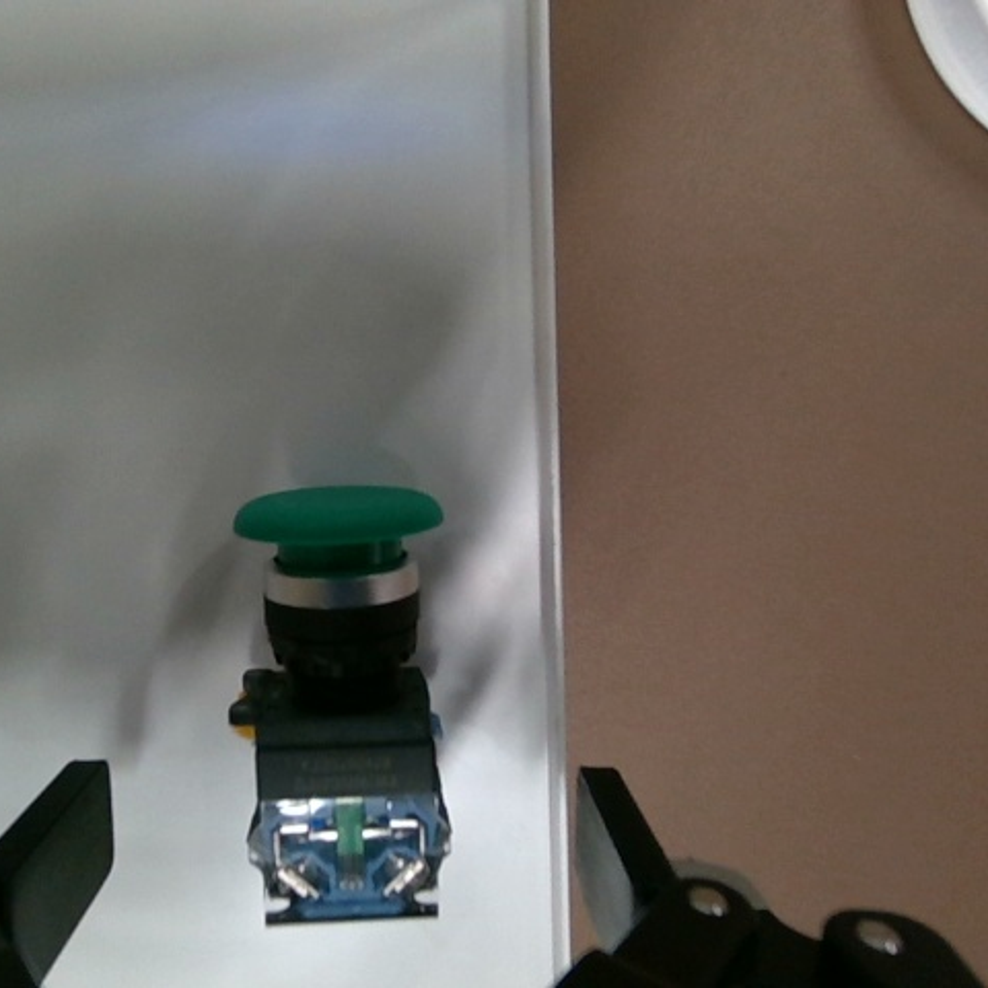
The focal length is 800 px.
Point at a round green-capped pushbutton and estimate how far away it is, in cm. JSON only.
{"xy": [328, 530], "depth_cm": 14.7}
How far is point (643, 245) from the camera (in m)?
0.24
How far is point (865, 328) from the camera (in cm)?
24.8
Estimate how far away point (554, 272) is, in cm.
24.0
